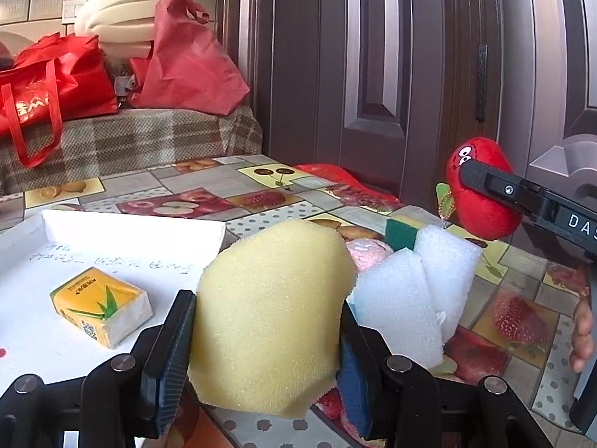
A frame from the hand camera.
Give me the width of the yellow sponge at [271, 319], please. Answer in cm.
Around 4.4 centimeters
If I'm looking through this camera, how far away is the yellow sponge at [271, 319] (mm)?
Around 89 millimeters
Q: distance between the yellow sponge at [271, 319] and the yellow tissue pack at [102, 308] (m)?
Around 0.180 meters
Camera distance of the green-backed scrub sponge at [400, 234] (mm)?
Around 328 millimeters
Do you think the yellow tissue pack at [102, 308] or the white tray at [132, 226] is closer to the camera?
The yellow tissue pack
